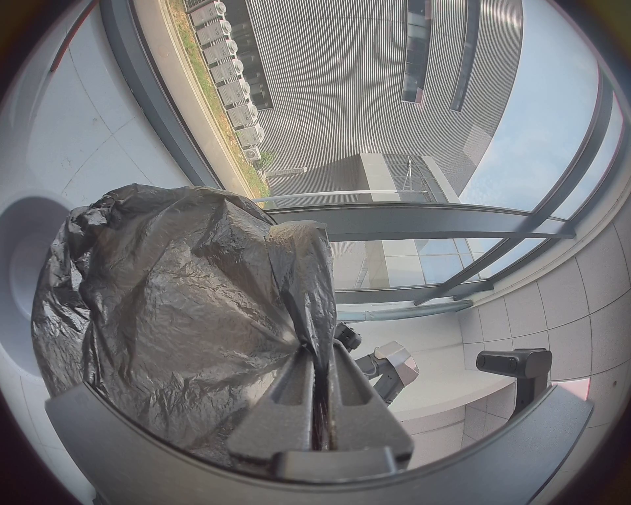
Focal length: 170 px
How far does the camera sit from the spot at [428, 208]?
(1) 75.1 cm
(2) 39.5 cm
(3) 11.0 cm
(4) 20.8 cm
(1)
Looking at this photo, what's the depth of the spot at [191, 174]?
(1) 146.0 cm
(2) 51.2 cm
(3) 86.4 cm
(2)
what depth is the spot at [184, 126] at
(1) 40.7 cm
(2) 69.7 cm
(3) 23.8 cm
(1)
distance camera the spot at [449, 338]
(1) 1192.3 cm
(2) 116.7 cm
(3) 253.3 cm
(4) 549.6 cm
(3)
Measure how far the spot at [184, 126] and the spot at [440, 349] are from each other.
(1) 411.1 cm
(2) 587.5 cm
(1)
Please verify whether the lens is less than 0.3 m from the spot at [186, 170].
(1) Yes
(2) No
(2)
